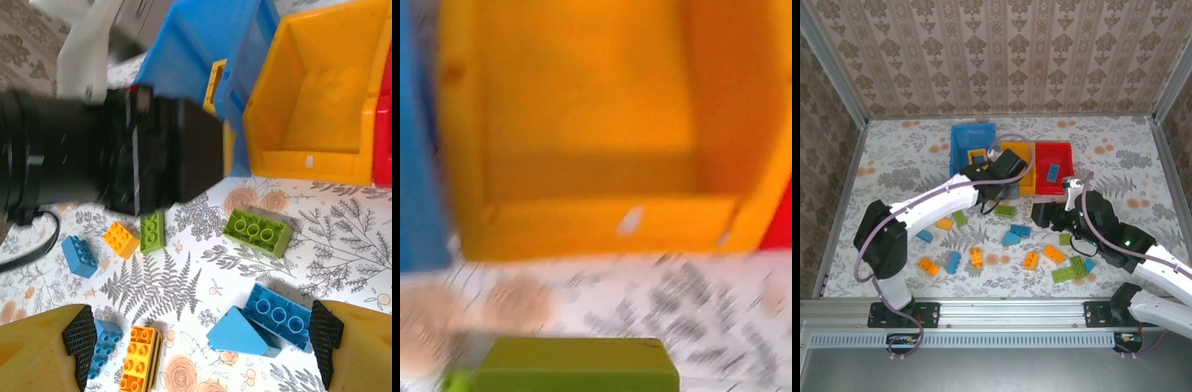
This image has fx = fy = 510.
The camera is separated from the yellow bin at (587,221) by 7.5 in.
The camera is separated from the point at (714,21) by 8.9 in.
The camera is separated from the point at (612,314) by 8.9 in.
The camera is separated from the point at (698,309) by 9.2 in.
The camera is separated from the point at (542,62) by 9.5 in.
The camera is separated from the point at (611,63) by 9.8 in.
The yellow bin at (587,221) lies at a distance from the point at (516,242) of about 1.1 in.
